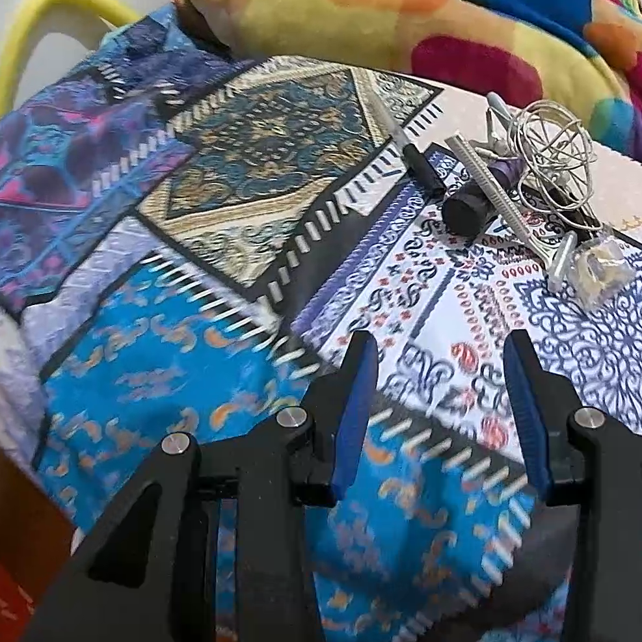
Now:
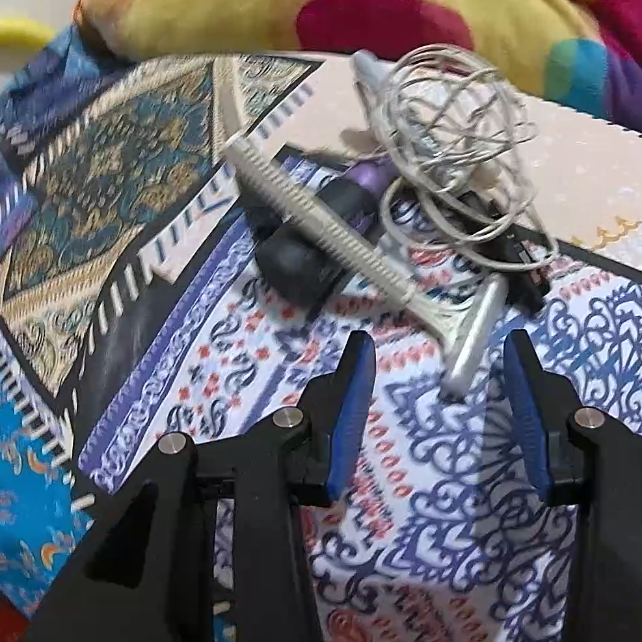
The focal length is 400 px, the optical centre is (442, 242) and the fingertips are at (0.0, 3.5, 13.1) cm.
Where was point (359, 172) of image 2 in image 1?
[499, 166]
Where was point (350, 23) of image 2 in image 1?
[455, 62]
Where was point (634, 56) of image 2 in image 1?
out of view
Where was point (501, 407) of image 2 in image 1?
[575, 302]
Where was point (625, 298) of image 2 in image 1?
[638, 259]
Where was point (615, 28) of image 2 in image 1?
[641, 92]
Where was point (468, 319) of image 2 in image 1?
[558, 252]
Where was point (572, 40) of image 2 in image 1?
[610, 99]
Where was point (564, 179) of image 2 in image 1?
[602, 188]
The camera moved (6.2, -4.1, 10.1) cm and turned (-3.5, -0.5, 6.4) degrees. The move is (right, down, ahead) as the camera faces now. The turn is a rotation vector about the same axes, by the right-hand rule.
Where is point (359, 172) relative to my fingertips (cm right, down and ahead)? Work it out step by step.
In image 1: (499, 166)
Lens distortion: small
Without the rotation = (499, 166) rotated by (3.5, 0.5, -6.4) degrees = (493, 134)
Disparity in x = 493 - 359 = 134 px
Pixels from centre = 493 - 442 = 51 px
Depth = (focal length * move right - pixels from centre * move ahead) / disparity = (400 * 6.2 - 51 * 10.1) / 134 = (2480 - 515.1) / 134 = 1964.9 / 134 = 14.7 cm
Right of the camera = (x - centre x) * depth / focal length = (359 - 442) * 14.7 / 400 = -3.1 cm
Down from the camera = (y - centre y) * depth / focal length = (172 - 242) * 14.7 / 400 = -2.6 cm
From the fingertips = (right, down, depth) - fingertips = (-3.1, -2.6, 14.7) - (0.0, 3.5, 13.1) = (-3.1, -6.1, 1.6) cm
Would closing now pinch that exact spot? no
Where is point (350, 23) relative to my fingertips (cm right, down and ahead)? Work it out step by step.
In image 1: (455, 62)
Lens distortion: too large to triangulate
Depth by eye ≈ 25.4 cm
Right of the camera ≈ -6.7 cm
Down from the camera ≈ -15.9 cm
From the fingertips = (right, down, depth) - fingertips = (-6.7, -15.9, 25.4) - (0.0, 3.5, 13.1) = (-6.7, -19.4, 12.3) cm
Would closing now pinch that exact spot? no
